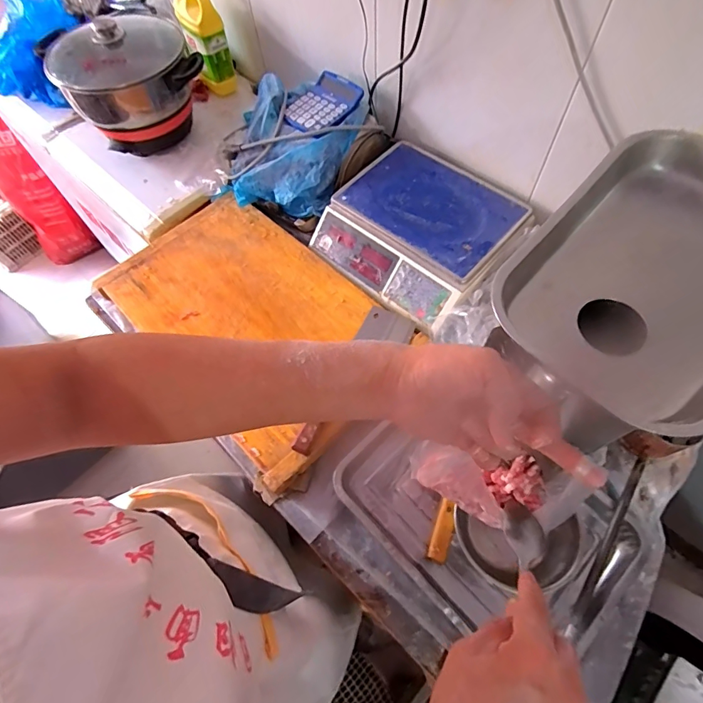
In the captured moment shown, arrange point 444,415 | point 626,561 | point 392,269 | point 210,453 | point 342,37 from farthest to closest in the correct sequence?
point 210,453
point 342,37
point 392,269
point 626,561
point 444,415

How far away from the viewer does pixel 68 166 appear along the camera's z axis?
1144mm

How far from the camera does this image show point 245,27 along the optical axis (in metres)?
1.084

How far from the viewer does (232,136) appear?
1044 millimetres

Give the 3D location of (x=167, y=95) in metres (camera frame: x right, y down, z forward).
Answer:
(-0.402, -0.560, 0.917)

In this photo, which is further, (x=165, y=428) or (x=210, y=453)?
(x=210, y=453)

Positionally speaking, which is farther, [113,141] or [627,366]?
[113,141]

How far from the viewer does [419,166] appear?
0.876m

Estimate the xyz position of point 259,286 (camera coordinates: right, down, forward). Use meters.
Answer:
(-0.184, -0.130, 0.835)

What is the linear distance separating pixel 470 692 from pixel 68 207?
2.149 m

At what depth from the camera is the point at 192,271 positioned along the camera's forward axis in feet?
2.846

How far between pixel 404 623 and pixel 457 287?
0.531m

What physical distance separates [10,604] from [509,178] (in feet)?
2.944

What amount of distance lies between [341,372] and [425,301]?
0.470 metres

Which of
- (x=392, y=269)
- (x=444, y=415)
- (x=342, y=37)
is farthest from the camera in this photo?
(x=342, y=37)

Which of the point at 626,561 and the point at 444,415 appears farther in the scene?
the point at 626,561

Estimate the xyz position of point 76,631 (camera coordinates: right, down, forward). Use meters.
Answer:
(-0.136, 0.139, 0.208)

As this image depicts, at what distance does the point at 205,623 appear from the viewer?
322mm

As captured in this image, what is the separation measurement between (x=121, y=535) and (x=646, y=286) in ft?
1.643

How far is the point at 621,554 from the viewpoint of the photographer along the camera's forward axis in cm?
60.5

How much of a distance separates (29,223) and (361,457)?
2046 mm

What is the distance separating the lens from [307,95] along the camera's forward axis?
0.901 metres

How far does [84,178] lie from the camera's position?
114.5cm
